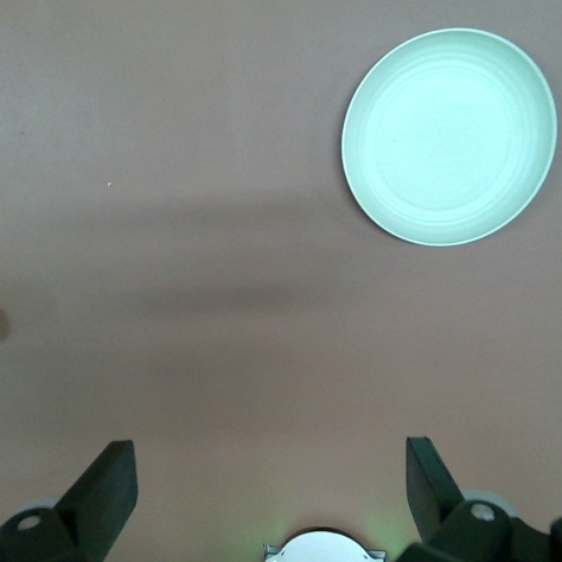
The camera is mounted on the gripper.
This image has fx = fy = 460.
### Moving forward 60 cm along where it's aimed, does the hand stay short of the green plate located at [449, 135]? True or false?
False.

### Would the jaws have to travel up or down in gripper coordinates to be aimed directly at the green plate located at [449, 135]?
Up.

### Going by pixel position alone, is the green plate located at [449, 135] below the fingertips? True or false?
False.

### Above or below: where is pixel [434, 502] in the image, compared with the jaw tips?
Below.

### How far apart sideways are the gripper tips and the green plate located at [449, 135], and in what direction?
Right by 17.8 cm.

